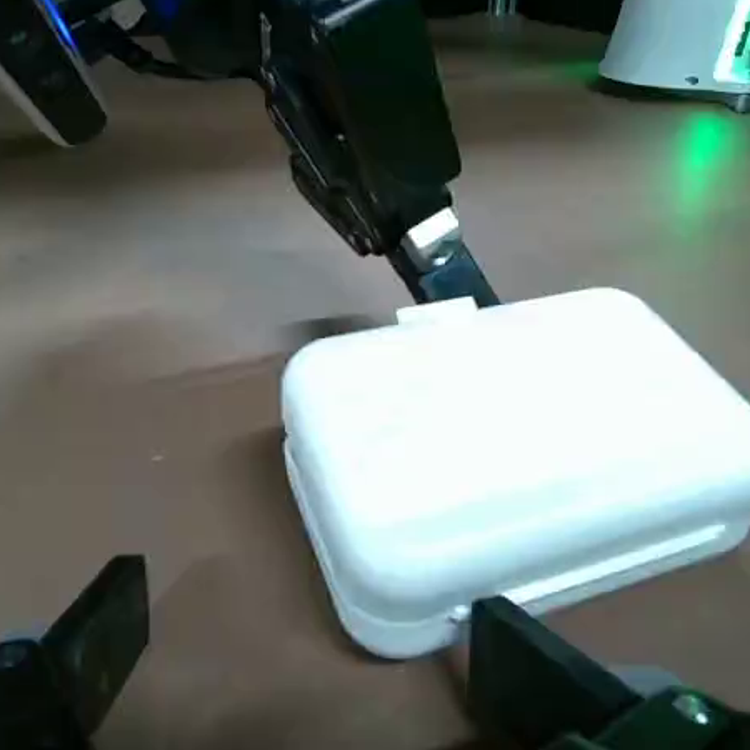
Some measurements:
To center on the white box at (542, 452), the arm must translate right.
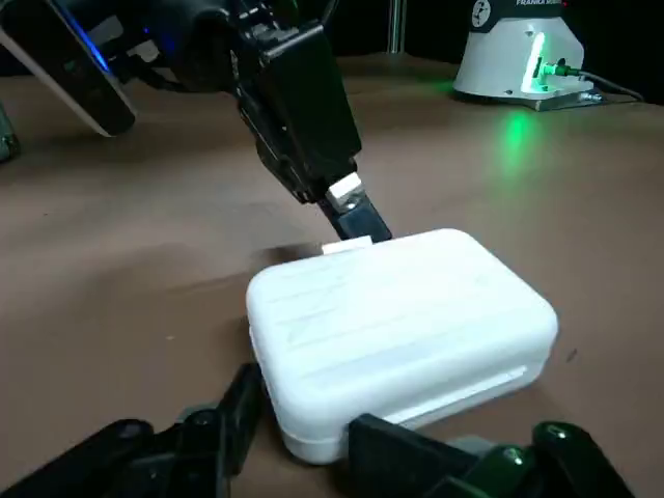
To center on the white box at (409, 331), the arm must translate right.
